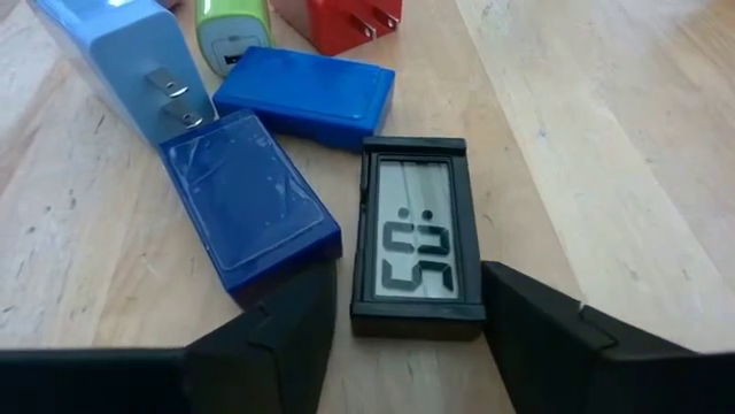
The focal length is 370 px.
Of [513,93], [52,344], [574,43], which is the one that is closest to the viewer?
[52,344]

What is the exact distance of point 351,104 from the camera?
13.6cm

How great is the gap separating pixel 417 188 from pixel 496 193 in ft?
0.117

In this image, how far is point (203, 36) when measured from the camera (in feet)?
0.477

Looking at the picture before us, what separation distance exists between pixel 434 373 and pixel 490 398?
0.052 ft

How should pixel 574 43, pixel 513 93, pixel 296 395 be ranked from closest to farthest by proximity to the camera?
pixel 296 395
pixel 513 93
pixel 574 43

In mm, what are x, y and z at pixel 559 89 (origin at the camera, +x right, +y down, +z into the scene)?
(87, -55, 169)

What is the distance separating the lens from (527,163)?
0.472ft

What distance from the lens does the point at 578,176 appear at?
14.2 centimetres

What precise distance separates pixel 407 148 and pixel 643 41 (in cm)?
16.3

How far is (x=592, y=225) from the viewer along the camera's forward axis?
13.0 centimetres

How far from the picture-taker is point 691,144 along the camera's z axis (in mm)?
154

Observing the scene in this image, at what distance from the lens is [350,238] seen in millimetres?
123

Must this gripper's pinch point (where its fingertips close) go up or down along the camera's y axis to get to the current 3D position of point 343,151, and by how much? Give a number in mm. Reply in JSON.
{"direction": "up", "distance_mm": 40}

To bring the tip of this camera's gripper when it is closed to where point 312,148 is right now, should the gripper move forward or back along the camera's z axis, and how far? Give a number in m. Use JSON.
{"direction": "forward", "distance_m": 0.033}

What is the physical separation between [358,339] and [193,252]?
2.32 inches

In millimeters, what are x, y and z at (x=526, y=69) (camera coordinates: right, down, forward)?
(75, -66, 176)

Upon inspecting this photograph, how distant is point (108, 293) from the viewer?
0.358 feet

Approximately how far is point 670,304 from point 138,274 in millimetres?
165

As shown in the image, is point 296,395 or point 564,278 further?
point 564,278

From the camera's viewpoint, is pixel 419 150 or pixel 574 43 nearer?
pixel 419 150

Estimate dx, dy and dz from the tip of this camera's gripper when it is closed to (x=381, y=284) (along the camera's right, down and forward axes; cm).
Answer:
(-0.7, 0.2, -0.9)

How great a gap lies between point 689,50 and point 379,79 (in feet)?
0.565

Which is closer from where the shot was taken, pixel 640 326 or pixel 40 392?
pixel 40 392

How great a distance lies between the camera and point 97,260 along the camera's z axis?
0.114m

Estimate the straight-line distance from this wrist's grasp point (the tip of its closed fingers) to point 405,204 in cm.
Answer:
2.1

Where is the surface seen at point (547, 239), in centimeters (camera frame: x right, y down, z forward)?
(6.1, 1.1, 12.6)
